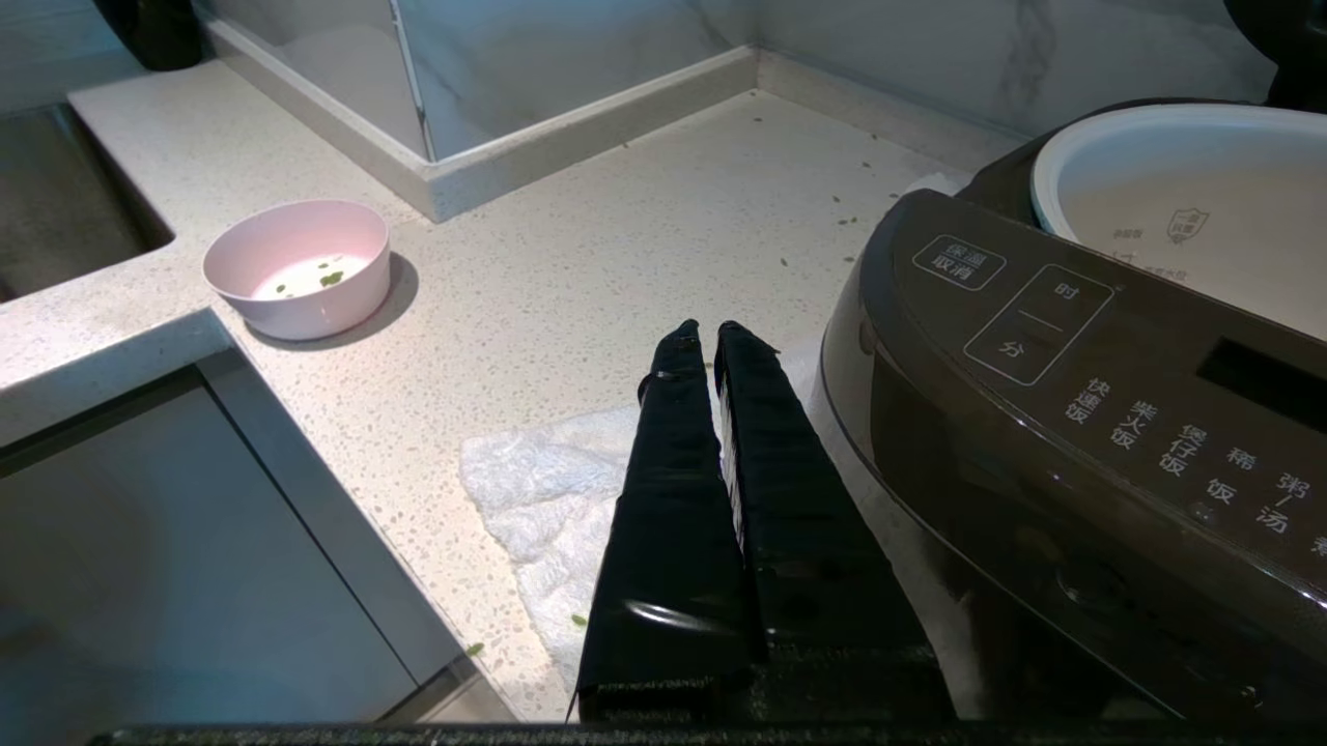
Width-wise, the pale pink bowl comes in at 11 cm.
